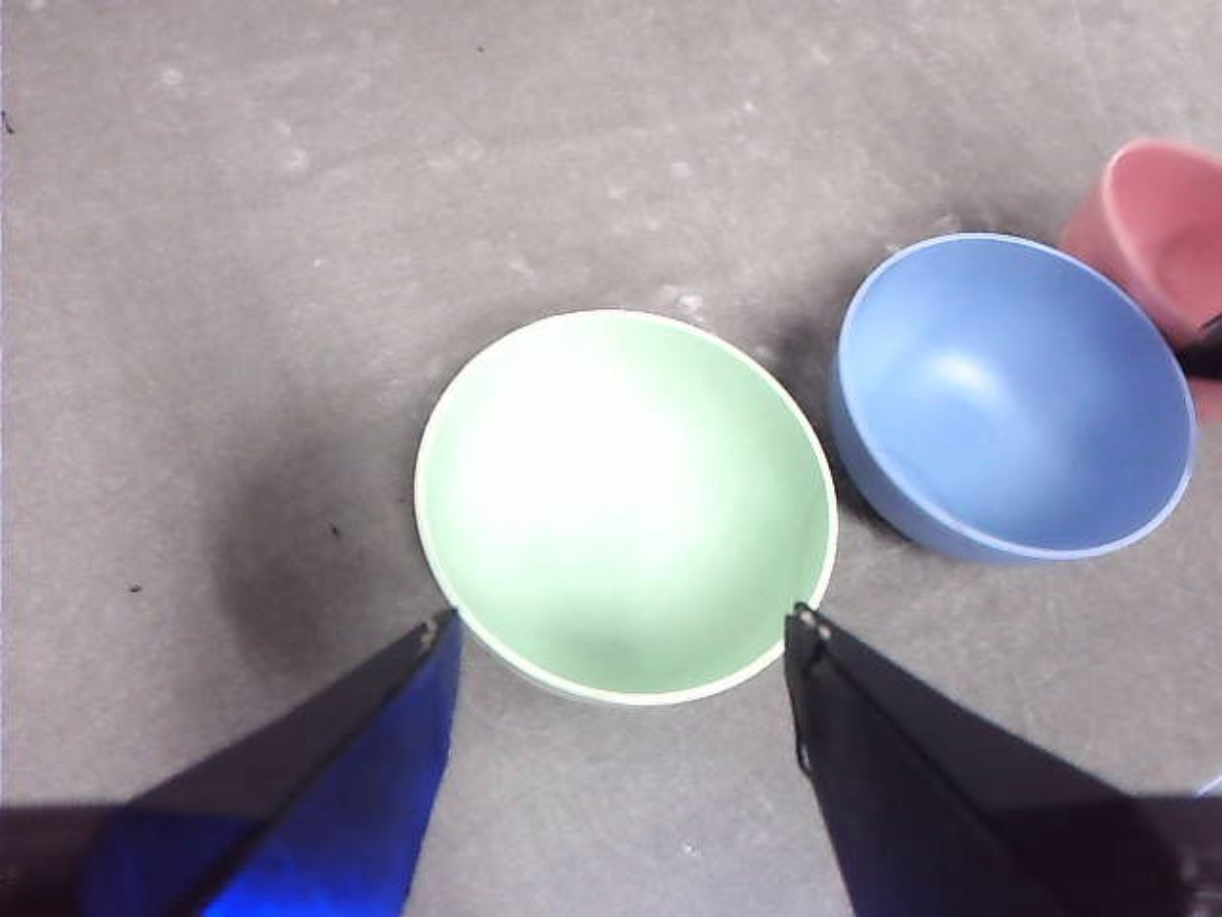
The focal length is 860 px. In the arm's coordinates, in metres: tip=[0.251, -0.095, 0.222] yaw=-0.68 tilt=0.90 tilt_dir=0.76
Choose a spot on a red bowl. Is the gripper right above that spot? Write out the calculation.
Red bowl: pixel (1154, 222)
Where the gripper would land: (535, 831)
Offset right in the picture ≈ 0.291 m
Offset up in the picture ≈ 0.275 m
Picture right, in the arm's axes = (cos(yaw), sin(yaw)) = (cos(-0.68), sin(-0.68)) = (0.778, -0.629)
Picture up, in the arm's axes = (-sin(yaw), cos(yaw)) = (0.629, 0.778)
Move = offset right × picture right + offset up × picture up = 0.291 × (0.778, -0.629) + 0.275 × (0.629, 0.778) = (0.399, 0.031) m
Goal = tip + move = (0.251, -0.095) + (0.399, 0.031) = (0.650, -0.064) m
Length of the move = √(0.399² + 0.031²) = 0.400 m
Lined up (within 0.02 m)? 0.400 ≥ 0.02, so no
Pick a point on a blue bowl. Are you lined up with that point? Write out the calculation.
Blue bowl: pixel (1011, 392)
Where the gripper would land: (535, 831)
Offset right in the picture ≈ 0.224 m
Offset up in the picture ≈ 0.200 m
Picture right, in the arm's axes = (cos(yaw), sin(yaw)) = (cos(-0.68), sin(-0.68)) = (0.778, -0.629)
Picture up, in the arm's axes = (-sin(yaw), cos(yaw)) = (0.629, 0.778)
Move = offset right × picture right + offset up × picture up = 0.224 × (0.778, -0.629) + 0.200 × (0.629, 0.778) = (0.300, 0.015) m
Goal = tip + move = (0.251, -0.095) + (0.300, 0.015) = (0.551, -0.080) m
Length of the move = √(0.300² + 0.015²) = 0.300 m
Lined up (within 0.02 m)? 0.300 ≥ 0.02, so no
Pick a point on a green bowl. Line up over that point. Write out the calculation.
Green bowl: pixel (629, 509)
Where the gripper would land: (535, 831)
Offset right in the picture ≈ 0.035 m
Offset up in the picture ≈ 0.127 m
Picture right, in the arm's axes = (cos(yaw), sin(yaw)) = (cos(-0.68), sin(-0.68)) = (0.778, -0.629)
Picture up, in the arm's axes = (-sin(yaw), cos(yaw)) = (0.629, 0.778)
Move = offset right × picture right + offset up × picture up = 0.035 × (0.778, -0.629) + 0.127 × (0.629, 0.778) = (0.107, 0.077) m
Goal = tip + move = (0.251, -0.095) + (0.107, 0.077) = (0.358, -0.018) m
Length of the move = √(0.107² + 0.077²) = 0.132 m
Already lined up (within 0.02 m)? 0.132 ≥ 0.02, so no
